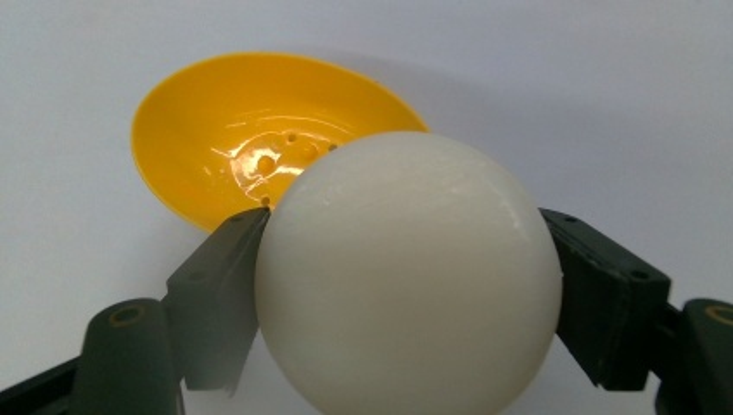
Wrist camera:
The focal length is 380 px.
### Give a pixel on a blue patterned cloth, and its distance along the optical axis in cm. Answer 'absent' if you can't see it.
absent

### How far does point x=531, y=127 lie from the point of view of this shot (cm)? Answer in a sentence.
The camera is 18.0 centimeters from point x=531, y=127.

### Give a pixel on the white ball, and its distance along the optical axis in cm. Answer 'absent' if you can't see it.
x=407, y=277, 6.4 centimeters

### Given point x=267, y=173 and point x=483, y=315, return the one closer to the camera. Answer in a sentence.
It's point x=483, y=315.

